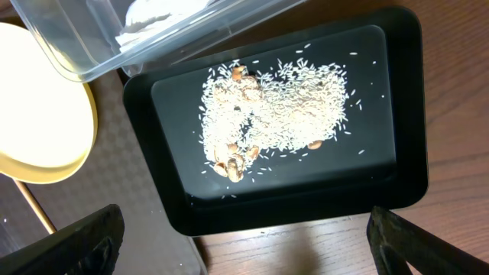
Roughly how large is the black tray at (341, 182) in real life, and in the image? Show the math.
True size ≈ 27.5 cm
Edges: (151, 172), (423, 100)
Apparent size = sqrt((423 - 151)^2 + (172 - 100)^2) = 281 px
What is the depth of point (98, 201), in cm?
33.2
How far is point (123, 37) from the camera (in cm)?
23.6
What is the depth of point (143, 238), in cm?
34.4
